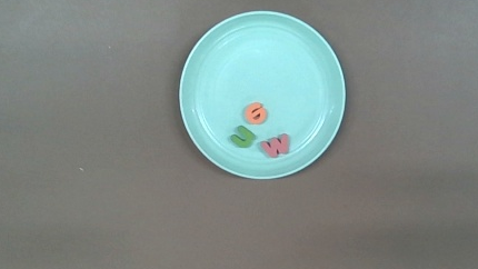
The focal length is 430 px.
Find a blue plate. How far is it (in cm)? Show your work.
Pixel: (266, 58)
Edge pixels: (262, 11), (262, 178)
Size in pixels = 178 − 11 = 167 px
True size ≈ 19.9 cm
Distance from the camera = focal length × true size / size in pixels = 430 × 19.9 / 167 = 51.2 cm
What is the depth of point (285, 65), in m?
0.526
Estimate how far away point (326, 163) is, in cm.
55.8
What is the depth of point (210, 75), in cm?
52.4
